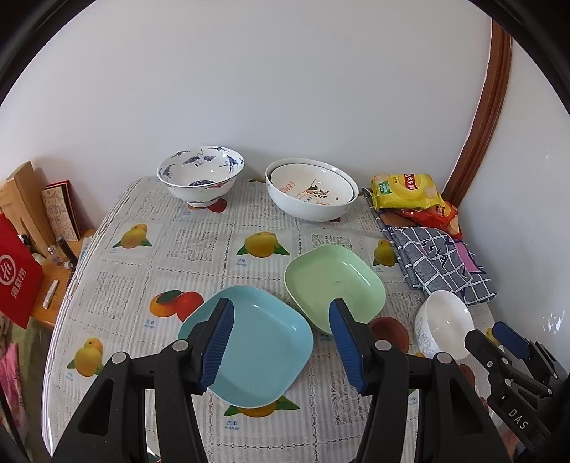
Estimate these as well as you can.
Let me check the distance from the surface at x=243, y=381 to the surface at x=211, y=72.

55.2 cm

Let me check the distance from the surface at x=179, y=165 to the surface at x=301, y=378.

47.1 cm

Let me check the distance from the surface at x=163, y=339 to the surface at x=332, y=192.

44.4 cm

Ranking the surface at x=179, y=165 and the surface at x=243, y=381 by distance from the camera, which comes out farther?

the surface at x=179, y=165

